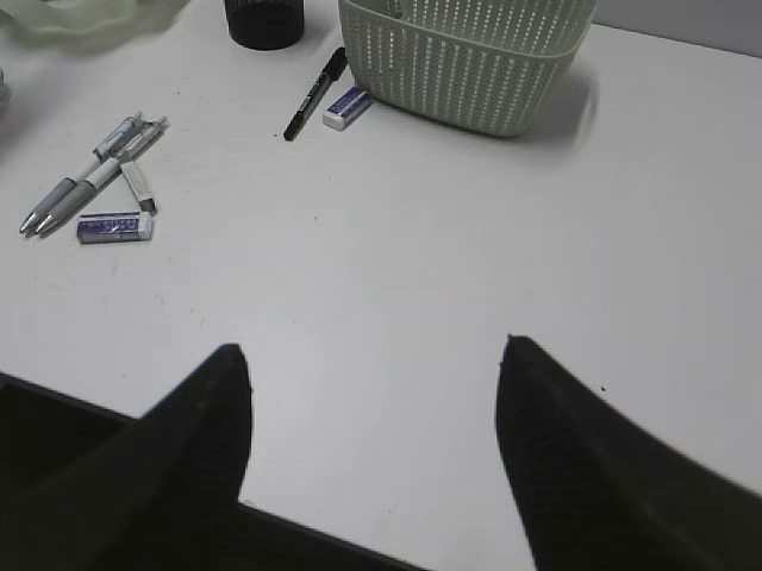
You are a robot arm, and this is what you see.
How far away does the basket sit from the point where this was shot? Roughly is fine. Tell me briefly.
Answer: Roughly 46 centimeters.
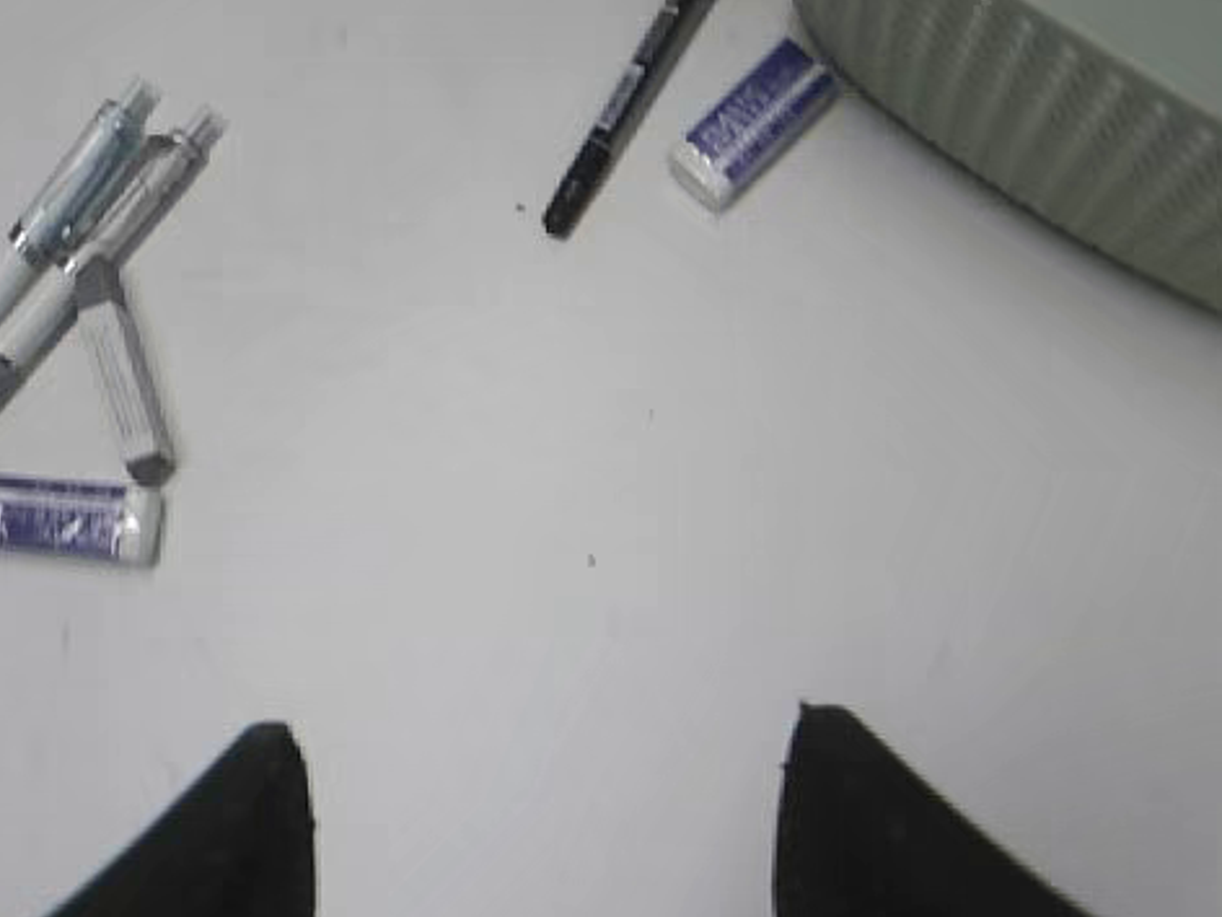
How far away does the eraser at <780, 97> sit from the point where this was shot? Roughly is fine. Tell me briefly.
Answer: Roughly 36 centimeters.
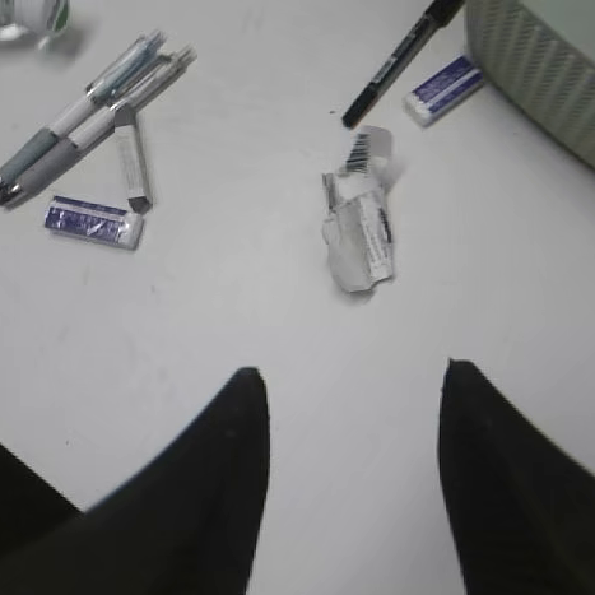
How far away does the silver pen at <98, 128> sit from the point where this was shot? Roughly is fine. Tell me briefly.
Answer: Roughly 37 centimeters.
